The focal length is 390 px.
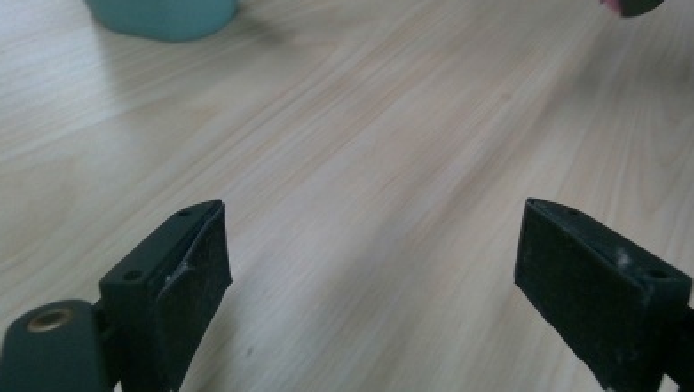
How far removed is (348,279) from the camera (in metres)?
0.128

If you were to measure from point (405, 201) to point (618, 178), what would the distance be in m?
0.112

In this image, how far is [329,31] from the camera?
0.210 meters

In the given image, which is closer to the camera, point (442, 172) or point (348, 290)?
point (348, 290)

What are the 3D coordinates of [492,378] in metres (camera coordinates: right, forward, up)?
(0.044, 0.118, -0.056)

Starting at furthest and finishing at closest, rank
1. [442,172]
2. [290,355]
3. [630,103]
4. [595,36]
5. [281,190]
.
[595,36] → [630,103] → [442,172] → [281,190] → [290,355]

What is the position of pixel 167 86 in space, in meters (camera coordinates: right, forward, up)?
(-0.077, 0.162, 0.047)

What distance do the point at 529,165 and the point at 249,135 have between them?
0.126 meters

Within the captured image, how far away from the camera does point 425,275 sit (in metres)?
0.134

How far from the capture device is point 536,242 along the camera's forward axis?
8.8cm

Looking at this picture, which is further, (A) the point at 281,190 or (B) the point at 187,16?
(B) the point at 187,16

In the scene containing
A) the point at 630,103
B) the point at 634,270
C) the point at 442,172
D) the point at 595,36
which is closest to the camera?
the point at 634,270

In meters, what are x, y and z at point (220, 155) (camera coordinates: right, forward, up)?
(-0.049, 0.147, 0.016)

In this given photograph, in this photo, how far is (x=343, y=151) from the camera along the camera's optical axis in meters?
0.160

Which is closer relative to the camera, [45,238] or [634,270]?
[634,270]

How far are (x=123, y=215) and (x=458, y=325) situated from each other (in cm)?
11.6

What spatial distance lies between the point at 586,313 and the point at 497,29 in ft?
0.731

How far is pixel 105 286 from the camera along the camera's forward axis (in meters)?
0.060

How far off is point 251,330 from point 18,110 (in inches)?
4.78

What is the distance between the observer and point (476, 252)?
5.68 inches

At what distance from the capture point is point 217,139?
0.151 metres

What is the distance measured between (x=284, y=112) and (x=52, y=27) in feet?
0.372

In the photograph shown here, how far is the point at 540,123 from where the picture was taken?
199mm
